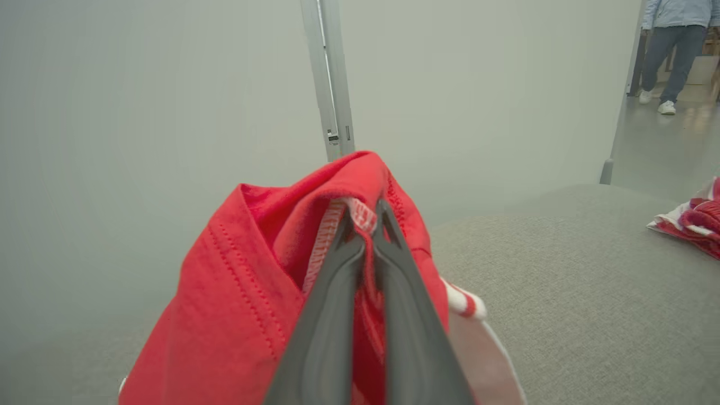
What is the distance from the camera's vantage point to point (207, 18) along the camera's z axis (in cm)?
49.0

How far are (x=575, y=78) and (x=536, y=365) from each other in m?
0.914

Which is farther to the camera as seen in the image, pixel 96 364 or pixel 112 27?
pixel 112 27

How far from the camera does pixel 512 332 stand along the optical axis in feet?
0.829

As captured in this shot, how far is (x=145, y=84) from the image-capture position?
0.492m

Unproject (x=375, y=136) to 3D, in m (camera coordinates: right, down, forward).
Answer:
(0.037, -0.142, 0.683)

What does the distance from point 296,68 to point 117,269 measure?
1.920 ft

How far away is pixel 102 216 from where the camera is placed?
54.0 cm

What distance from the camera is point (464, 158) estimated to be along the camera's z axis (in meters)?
0.785

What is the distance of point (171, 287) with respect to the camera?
633 millimetres

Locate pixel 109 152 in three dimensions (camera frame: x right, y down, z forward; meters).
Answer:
(-0.480, -0.080, 0.509)

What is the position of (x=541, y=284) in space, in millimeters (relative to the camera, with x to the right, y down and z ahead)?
(202, 101, 301)

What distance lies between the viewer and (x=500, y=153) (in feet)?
2.677

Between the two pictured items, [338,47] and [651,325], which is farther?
[338,47]

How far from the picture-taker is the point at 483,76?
0.714m

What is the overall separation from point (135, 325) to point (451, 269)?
0.397m

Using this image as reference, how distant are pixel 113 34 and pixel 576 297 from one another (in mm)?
778

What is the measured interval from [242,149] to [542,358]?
0.590 metres

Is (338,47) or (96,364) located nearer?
(96,364)

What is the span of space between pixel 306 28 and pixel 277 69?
0.330ft

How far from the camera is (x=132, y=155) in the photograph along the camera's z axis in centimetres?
52.3

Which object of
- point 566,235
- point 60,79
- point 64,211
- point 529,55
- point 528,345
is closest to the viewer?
point 528,345

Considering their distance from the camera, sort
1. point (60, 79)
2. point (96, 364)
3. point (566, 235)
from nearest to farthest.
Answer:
point (96, 364)
point (566, 235)
point (60, 79)
